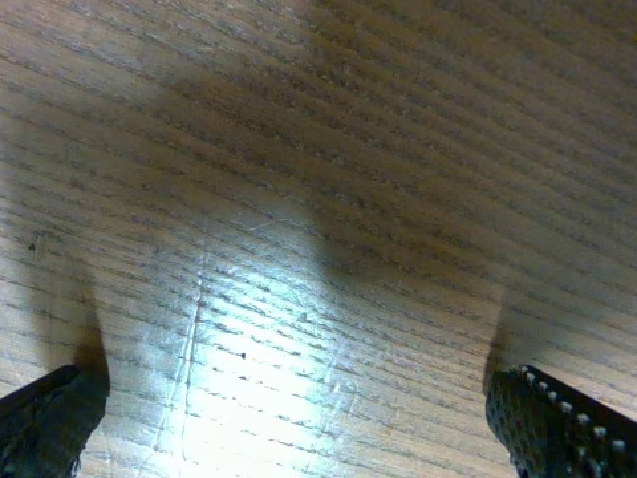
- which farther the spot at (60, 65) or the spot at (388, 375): the spot at (388, 375)
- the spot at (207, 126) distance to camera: 0.076m
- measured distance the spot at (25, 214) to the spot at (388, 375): 0.083m
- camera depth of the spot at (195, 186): 0.080m
